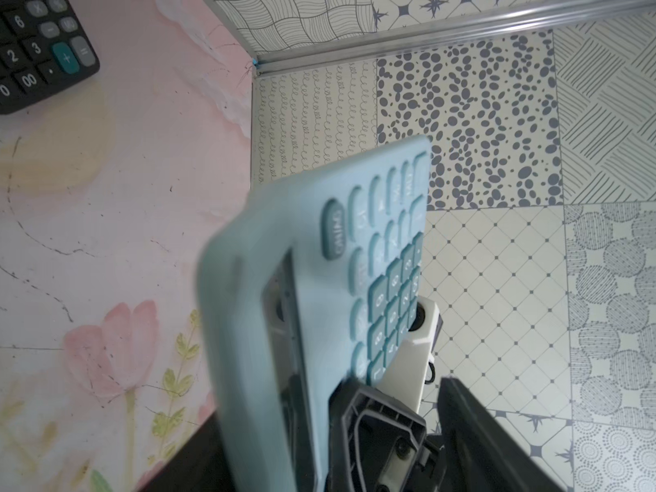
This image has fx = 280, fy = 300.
### Do we move right or left to line up with the black calculator at (26,52)?
A. right B. left
B

### Approach-axis distance from fingertips to the black calculator at (26,52), please.
A. 34.5 centimeters B. 20.8 centimeters C. 7.5 centimeters D. 12.5 centimeters
B

### In the picture from the camera on the wrist, what's the up/down difference between the black calculator at (26,52) and the gripper's direction line?
A. down: 11.5 centimeters B. up: 11.5 centimeters
B

